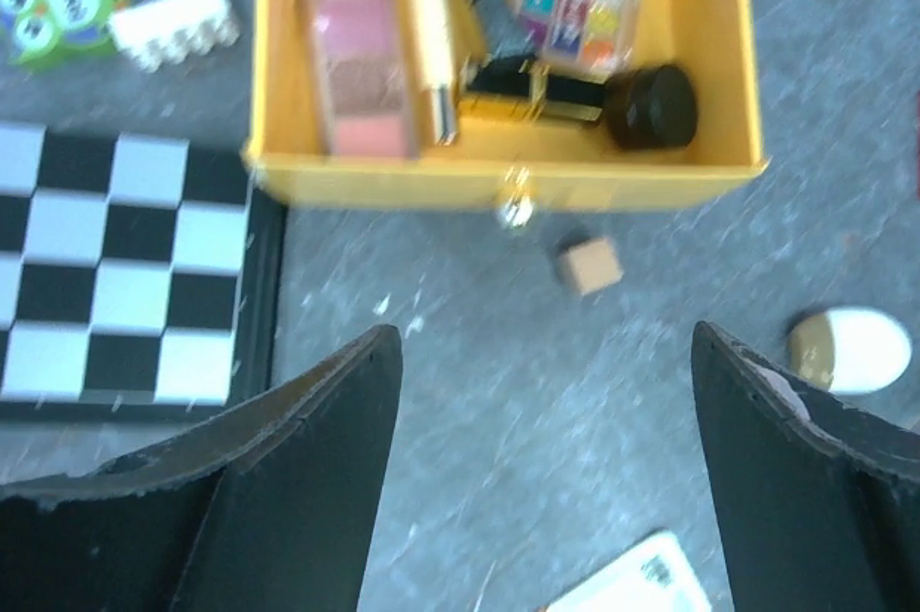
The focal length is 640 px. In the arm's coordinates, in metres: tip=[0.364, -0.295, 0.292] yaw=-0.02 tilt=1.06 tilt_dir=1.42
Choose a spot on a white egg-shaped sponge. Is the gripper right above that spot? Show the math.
White egg-shaped sponge: at (846, 343)
Where the gripper would land: (454, 356)
Gap right in the image ≈ 0.276 m
Gap up in the image ≈ 0.008 m
Image right, in the arm's axes = (cos(yaw), sin(yaw)) = (cos(-0.02), sin(-0.02)) = (1.000, -0.020)
Image up, in the arm's axes = (-sin(yaw), cos(yaw)) = (0.020, 1.000)
Move = gap right · image right + gap up · image up = 0.276 · (1.000, -0.020) + 0.008 · (0.020, 1.000) = (0.276, 0.002) m
New position = tip + move = (0.364, -0.295) + (0.276, 0.002) = (0.640, -0.293) m
Distance to move = √(0.276² + 0.002²) = 0.276 m
Lined up (within 0.02 m)? 0.276 ≥ 0.02, so no
